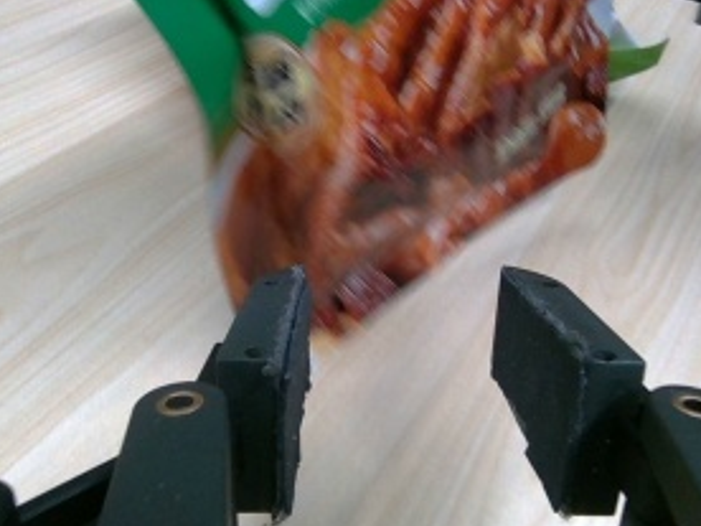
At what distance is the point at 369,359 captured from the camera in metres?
0.18

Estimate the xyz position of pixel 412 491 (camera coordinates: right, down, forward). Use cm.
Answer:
(1.8, 6.4, 15.3)

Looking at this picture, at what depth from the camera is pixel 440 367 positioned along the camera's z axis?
0.592 ft

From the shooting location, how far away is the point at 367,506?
0.15 meters

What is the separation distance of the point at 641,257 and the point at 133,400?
0.20 m

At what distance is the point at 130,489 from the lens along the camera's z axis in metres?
0.06

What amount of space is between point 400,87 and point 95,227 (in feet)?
0.43

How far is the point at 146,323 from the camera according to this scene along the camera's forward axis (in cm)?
18.4

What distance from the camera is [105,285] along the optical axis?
0.634ft

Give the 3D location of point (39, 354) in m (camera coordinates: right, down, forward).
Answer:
(-0.098, 0.029, 0.174)

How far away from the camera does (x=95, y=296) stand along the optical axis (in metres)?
0.19

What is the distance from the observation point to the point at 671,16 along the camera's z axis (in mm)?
374

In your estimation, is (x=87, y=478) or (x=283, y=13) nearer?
(x=87, y=478)

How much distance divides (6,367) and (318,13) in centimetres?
14.0

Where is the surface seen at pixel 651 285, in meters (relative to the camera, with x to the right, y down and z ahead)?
(0.116, 0.009, 0.211)

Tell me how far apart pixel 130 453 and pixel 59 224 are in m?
0.18

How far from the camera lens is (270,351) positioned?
75 millimetres

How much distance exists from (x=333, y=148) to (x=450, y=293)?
0.08 m

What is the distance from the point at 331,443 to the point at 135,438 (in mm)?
105

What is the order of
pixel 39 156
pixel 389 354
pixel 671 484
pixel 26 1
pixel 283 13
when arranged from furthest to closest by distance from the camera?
pixel 26 1, pixel 39 156, pixel 389 354, pixel 283 13, pixel 671 484

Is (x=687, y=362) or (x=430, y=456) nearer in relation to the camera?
(x=430, y=456)

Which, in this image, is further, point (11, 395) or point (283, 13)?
point (11, 395)

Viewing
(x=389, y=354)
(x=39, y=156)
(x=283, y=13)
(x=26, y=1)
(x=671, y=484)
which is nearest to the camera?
(x=671, y=484)
